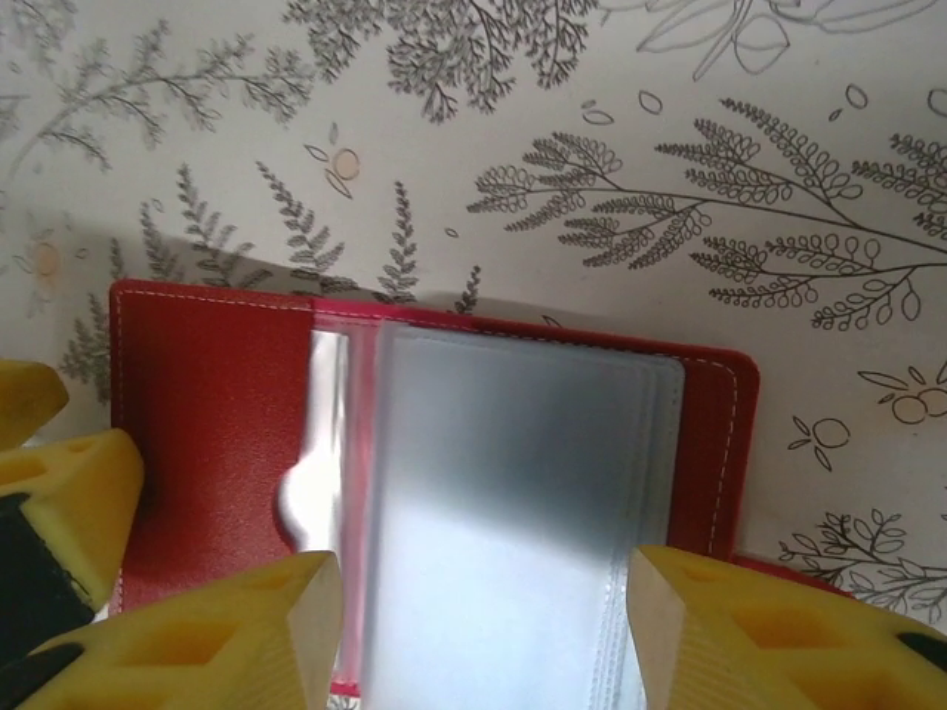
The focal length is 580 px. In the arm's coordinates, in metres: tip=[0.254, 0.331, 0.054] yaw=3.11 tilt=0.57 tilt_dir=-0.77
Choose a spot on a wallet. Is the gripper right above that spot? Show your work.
Wallet: at (505, 457)
Going straight down, the gripper lands at: (553, 506)
Offset right in the picture ≈ -0.011 m
Offset up in the picture ≈ 0.010 m
Picture right, in the arm's axes = (cos(yaw), sin(yaw)) = (cos(3.11), sin(3.11)) = (-1.000, 0.032)
Picture up, in the arm's axes = (-sin(yaw), cos(yaw)) = (-0.032, -1.000)
Move = offset right × picture right + offset up × picture up = -0.011 × (-1.000, 0.032) + 0.010 × (-0.032, -1.000) = (0.011, -0.010) m
Goal = tip + move = (0.254, 0.331) + (0.011, -0.010) = (0.265, 0.321) m
Length of the move = √(0.011² + (-0.010)²) = 0.015 m
Lined up (within 0.02 m)? 0.015 < 0.02, so yes
